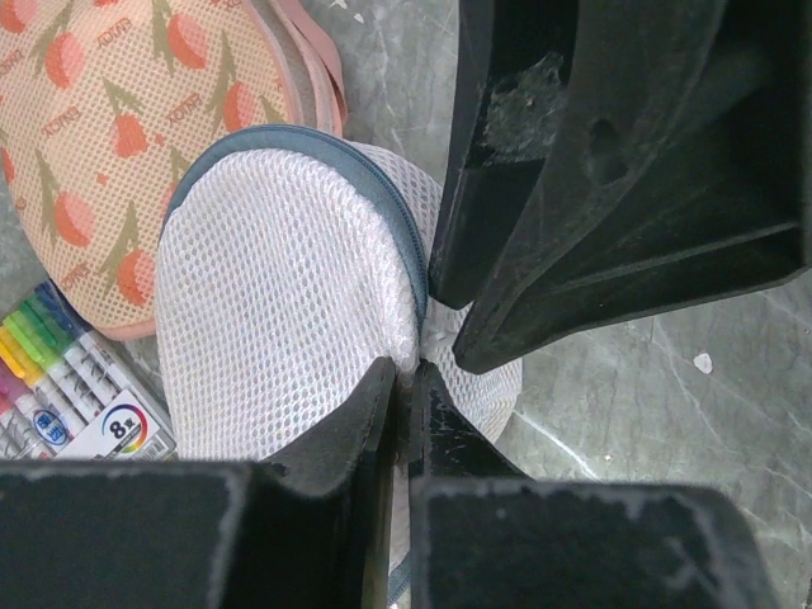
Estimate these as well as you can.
Prompt: From fingertips to the marker pack at pixel [39, 399], what's the distance?
Response: 25.9 cm

